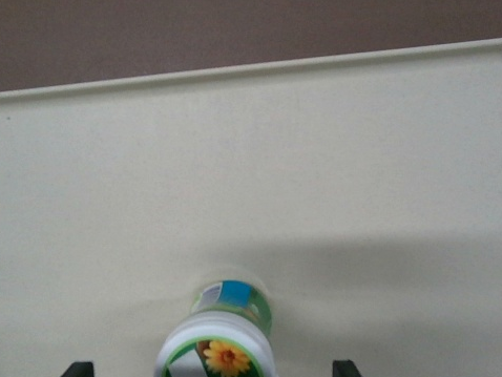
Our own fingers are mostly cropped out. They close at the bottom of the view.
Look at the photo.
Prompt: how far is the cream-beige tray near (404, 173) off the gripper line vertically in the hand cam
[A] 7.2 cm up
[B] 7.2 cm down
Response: [A] 7.2 cm up

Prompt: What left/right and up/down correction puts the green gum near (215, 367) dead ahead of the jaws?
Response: 0.1 cm left, then 1.1 cm down

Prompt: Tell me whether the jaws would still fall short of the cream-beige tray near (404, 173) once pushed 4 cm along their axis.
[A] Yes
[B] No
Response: [A] Yes

